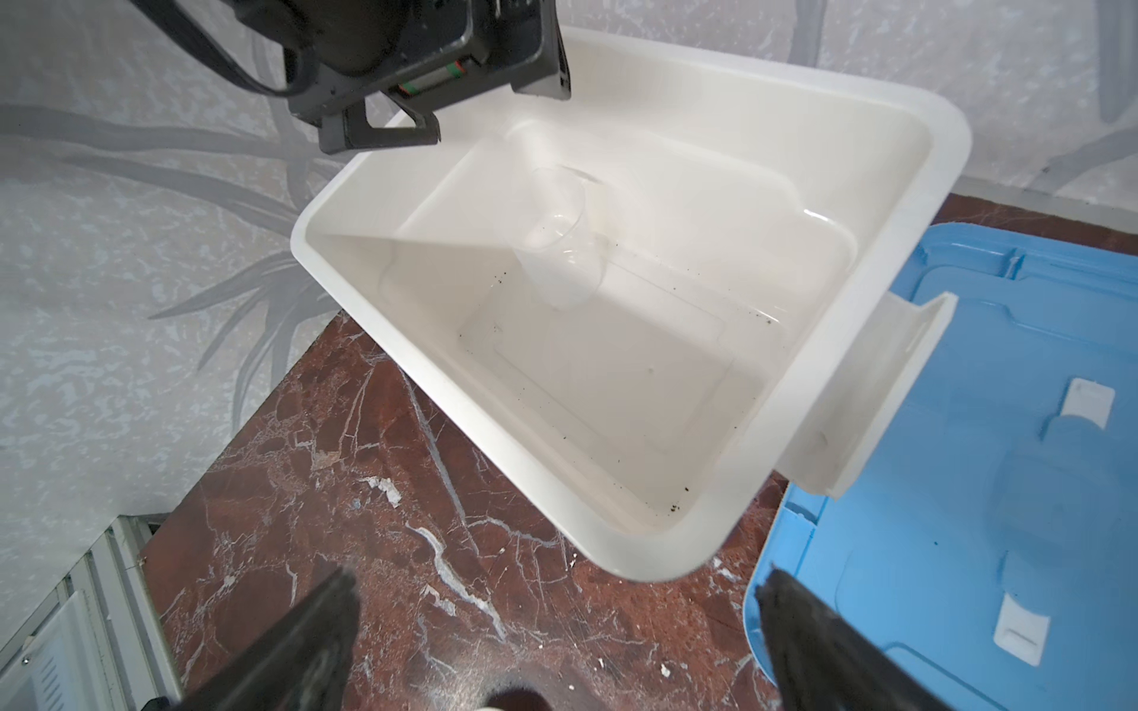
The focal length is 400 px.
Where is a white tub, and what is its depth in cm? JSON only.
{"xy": [768, 179], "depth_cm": 23.9}
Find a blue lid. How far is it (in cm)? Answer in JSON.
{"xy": [990, 505], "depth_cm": 24.2}
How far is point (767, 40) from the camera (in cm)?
36.7
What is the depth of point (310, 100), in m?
0.174
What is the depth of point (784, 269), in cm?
28.3
